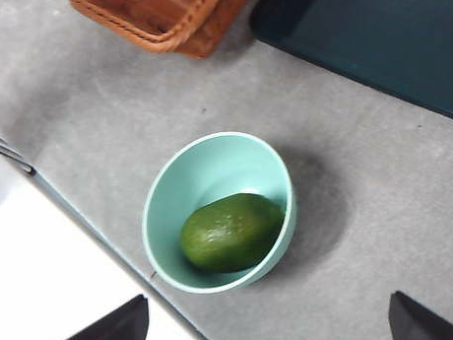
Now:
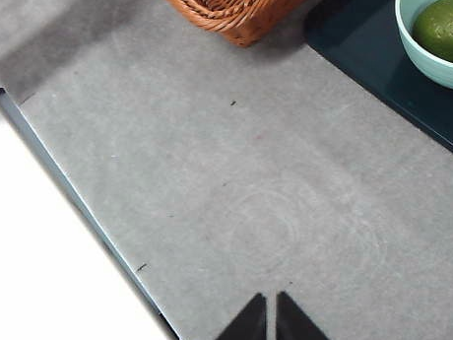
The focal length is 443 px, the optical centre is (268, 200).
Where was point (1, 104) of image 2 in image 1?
[19, 166]
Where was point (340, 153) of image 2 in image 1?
[302, 128]
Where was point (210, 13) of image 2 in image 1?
[158, 38]
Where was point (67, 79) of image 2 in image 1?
[65, 129]
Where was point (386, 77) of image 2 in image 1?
[331, 48]
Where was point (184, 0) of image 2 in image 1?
[136, 33]
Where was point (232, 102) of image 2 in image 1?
[203, 110]
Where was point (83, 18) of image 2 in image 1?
[68, 73]
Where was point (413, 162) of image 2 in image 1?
[369, 118]
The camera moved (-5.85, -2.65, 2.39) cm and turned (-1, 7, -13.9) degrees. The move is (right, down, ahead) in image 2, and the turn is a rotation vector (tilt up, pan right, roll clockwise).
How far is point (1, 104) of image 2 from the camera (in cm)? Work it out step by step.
In image 1: (19, 166)
Lens distortion: small
Corrected for the turn = (19, 166) rotated by (1, -7, 13.9) degrees = (-40, 85)
Disparity in x = -40 − 1 = -41 px
Pixels from centre = -40 − 268 = -308 px
Depth = (focal length × move right − pixels from centre × move ahead) / disparity = (443 × (-5.85) − (-308) × 2.39) / (-41) = (-2591.55 − (-736.12)) / (-41) = -1855.43 / (-41) = 45.3 cm
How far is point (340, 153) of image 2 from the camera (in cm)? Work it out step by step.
In image 1: (302, 128)
Lens distortion: small
Corrected for the turn = (302, 128) rotated by (1, -7, 13.9) degrees = (266, 124)
Disparity in x = 266 − 340 = -74 px
Pixels from centre = 266 − 268 = -2 px
Depth = (focal length × move right − pixels from centre × move ahead) / disparity = (443 × (-5.85) − (-2) × 2.39) / (-74) = (-2591.55 − (-4.78)) / (-74) = -2586.77 / (-74) = 35.0 cm
